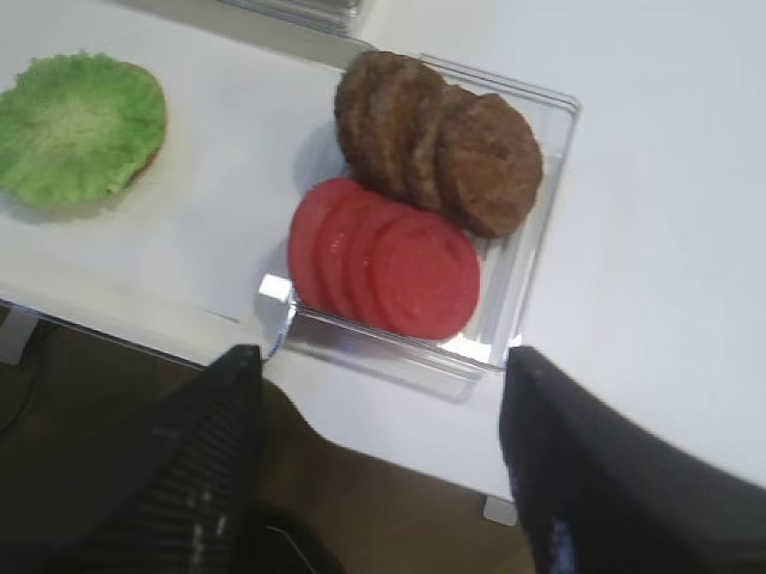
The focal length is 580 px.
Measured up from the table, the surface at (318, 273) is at 6 centimeters.
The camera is 37 centimeters above the table.
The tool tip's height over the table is 24 centimeters.
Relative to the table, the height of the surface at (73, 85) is 2 centimeters.
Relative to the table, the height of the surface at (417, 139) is 6 centimeters.
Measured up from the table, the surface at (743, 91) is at 0 centimeters.
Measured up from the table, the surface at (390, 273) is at 5 centimeters.
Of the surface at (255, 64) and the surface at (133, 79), the surface at (255, 64) is lower.
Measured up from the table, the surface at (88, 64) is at 2 centimeters.
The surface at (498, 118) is 5 centimeters above the table.
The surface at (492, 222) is 3 centimeters above the table.
